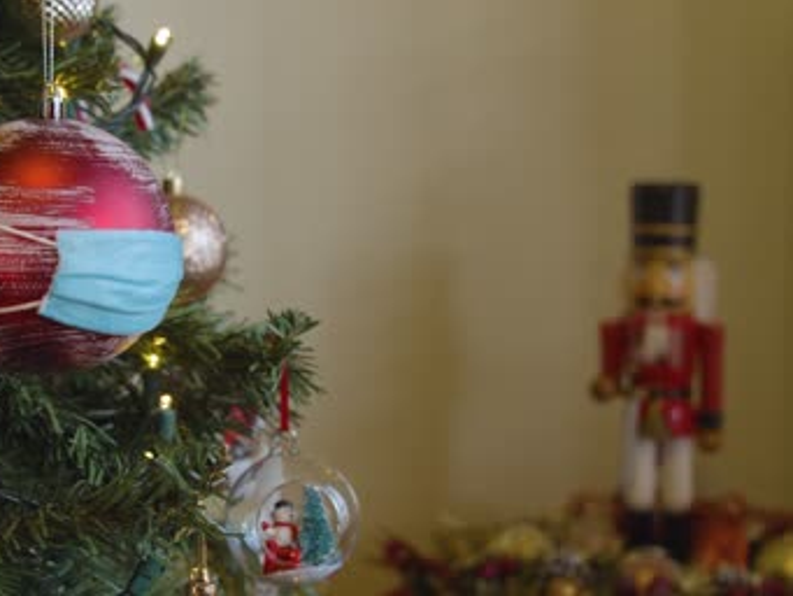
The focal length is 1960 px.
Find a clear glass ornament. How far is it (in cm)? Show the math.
Position in the image: (291, 518)
Opposite edges: (280, 434), (301, 583)
Apparent size = √((301 − 280)² + (583 − 434)²) = 150 px
Actual size ≈ 6.8 cm
Distance = focal length × actual size / apparent size = 1960 × 6.8 / 150 = 88.9 cm
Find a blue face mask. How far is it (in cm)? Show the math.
Position in the image: (115, 280)
Opposite edges: (45, 296), (182, 264)
Apparent size = √((182 − 45)² + (296 − 264)²) = 141 px
Actual size ≈ 5.5 cm
Distance = focal length × actual size / apparent size = 1960 × 5.5 / 141 = 76.5 cm
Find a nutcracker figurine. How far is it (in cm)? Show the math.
Position in the image: (663, 366)
Opposite edges: (659, 543), (668, 185)
Apparent size = √((668 − 659)² + (543 − 185)²) = 358 px
Actual size ≈ 30.5 cm
Distance = focal length × actual size / apparent size = 1960 × 30.5 / 358 = 167.0 cm
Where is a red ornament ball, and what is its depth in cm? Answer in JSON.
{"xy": [8, 224], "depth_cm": 75.9}
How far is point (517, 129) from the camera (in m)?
1.794
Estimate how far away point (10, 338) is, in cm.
77.2
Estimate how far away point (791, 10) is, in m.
1.892
